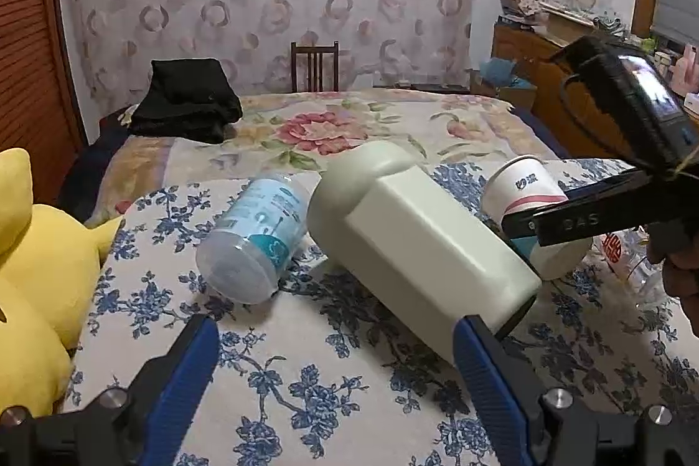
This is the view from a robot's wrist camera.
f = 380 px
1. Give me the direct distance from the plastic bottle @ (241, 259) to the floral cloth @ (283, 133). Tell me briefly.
Looks like 93.2cm.
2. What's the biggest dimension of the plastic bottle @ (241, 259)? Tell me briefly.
About 9.3cm.
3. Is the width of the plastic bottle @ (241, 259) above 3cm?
yes
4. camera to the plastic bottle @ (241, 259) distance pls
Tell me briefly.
About 22.2cm from the camera.
